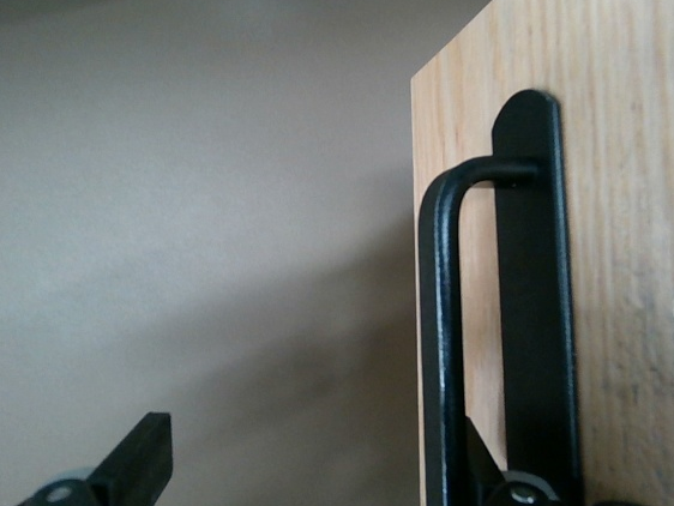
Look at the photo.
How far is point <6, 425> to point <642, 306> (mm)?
Roughly 364 mm in a straight line.
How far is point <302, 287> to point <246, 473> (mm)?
Roughly 144 mm in a straight line.
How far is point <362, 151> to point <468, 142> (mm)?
Roughly 207 mm in a straight line.
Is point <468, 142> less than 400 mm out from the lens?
yes
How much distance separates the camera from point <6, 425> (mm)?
Around 306 mm.
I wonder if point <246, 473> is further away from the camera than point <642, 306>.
yes
